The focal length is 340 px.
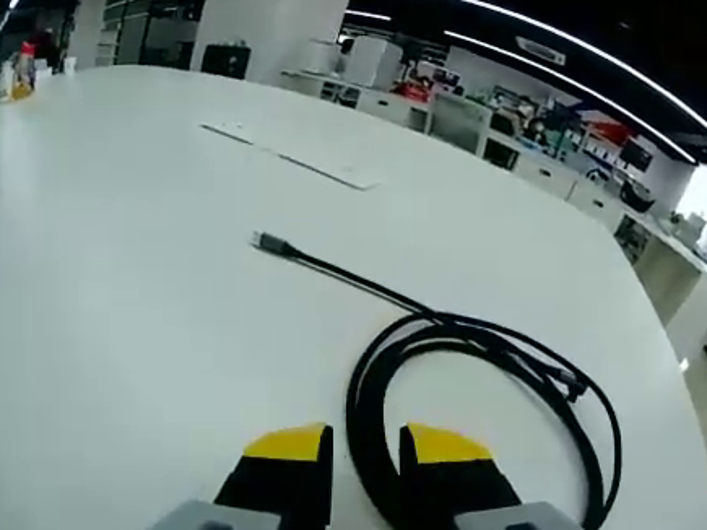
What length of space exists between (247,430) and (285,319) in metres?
0.07

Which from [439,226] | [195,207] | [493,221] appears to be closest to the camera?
[195,207]

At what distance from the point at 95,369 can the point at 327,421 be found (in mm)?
114

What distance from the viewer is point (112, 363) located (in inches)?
5.07

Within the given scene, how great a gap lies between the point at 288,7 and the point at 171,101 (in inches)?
107.79

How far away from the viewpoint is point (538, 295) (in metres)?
0.30

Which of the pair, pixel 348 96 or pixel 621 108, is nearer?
pixel 348 96

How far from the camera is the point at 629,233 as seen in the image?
215.7cm

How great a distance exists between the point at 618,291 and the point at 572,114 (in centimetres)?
589.4

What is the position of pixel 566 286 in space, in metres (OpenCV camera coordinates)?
(0.239, 0.023, 0.333)

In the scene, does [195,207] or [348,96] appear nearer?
[195,207]

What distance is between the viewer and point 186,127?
1.506 feet

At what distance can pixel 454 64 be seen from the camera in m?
5.11

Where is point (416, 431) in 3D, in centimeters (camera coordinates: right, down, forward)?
(2.0, 5.3, 9.8)

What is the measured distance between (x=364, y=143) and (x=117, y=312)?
0.54 metres

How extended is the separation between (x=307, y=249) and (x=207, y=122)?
396mm

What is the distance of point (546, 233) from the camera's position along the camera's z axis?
478mm

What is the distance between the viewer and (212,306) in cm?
18.0

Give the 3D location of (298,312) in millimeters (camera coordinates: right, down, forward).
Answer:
(-32, 27, 195)

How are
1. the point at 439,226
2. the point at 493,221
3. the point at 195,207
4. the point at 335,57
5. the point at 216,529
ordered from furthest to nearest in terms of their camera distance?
1. the point at 335,57
2. the point at 493,221
3. the point at 439,226
4. the point at 195,207
5. the point at 216,529

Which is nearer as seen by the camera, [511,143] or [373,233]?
[373,233]

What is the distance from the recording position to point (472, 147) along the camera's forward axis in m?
1.85

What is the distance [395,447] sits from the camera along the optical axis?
0.14m
